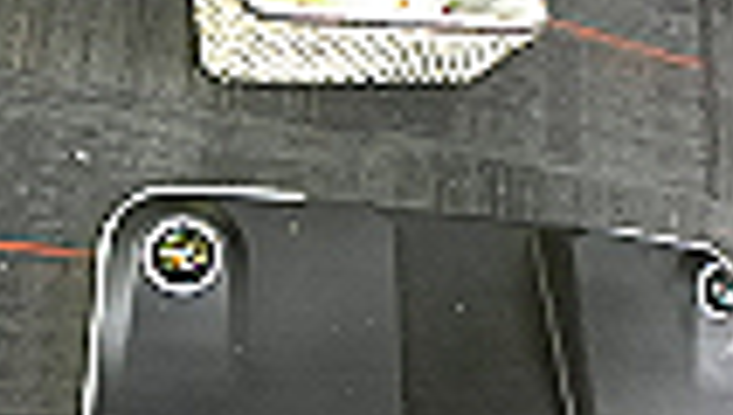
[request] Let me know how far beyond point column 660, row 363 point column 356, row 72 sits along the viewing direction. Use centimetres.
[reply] 21.4 centimeters
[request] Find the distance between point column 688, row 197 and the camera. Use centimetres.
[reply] 105.8 centimeters
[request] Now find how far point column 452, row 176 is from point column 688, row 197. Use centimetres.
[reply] 46.3 centimeters
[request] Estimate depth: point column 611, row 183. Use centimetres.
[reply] 99.6 centimeters
